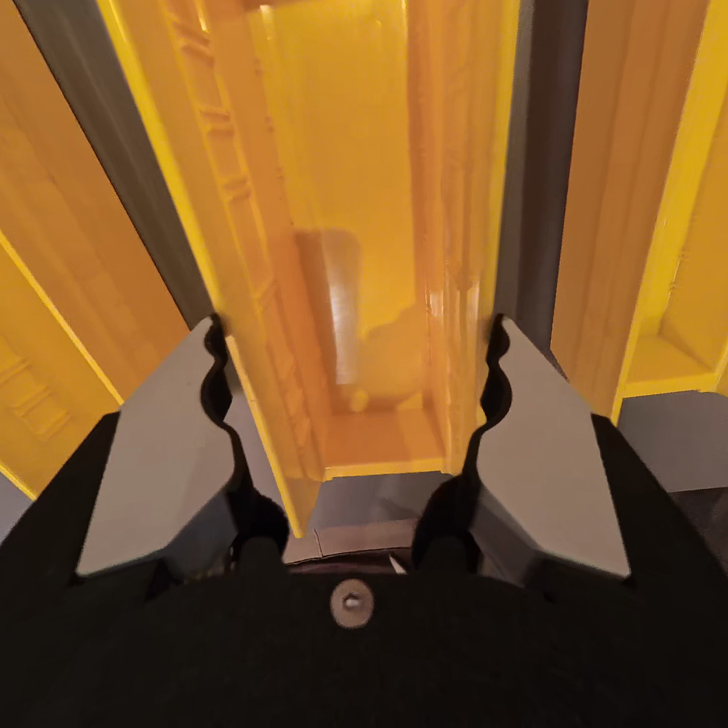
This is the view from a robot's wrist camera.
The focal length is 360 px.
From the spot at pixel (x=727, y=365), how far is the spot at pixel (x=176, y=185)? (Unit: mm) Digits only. 316
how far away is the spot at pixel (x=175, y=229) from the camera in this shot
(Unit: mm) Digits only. 240
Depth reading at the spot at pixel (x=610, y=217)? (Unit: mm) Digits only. 174
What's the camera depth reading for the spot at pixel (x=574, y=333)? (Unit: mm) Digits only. 234
